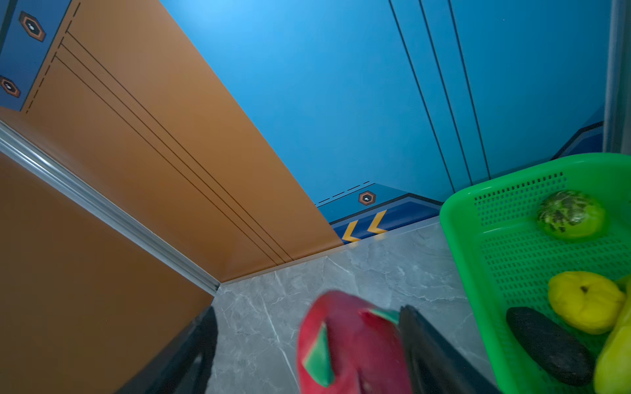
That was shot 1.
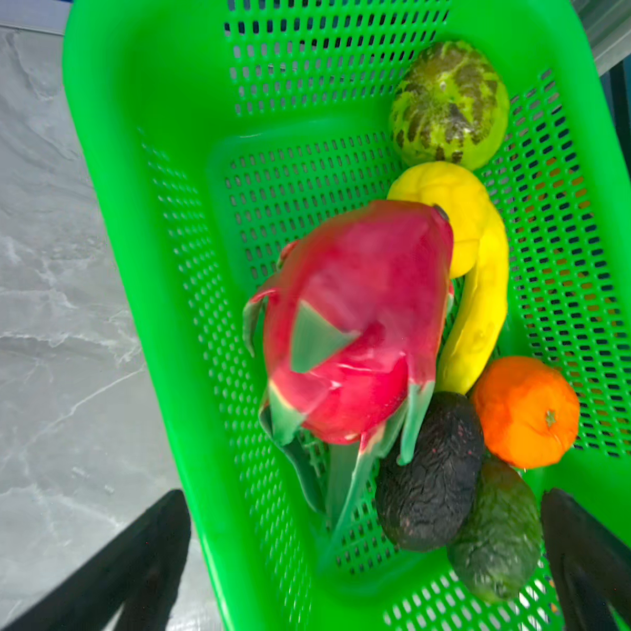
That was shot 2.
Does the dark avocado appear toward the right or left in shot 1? Right.
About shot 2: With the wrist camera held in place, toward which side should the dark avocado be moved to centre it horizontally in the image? Left.
